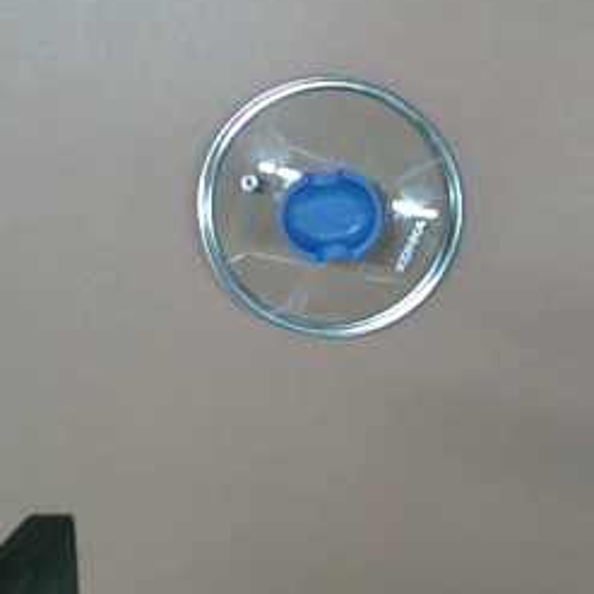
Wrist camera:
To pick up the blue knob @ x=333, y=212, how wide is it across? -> 6.1 centimeters.
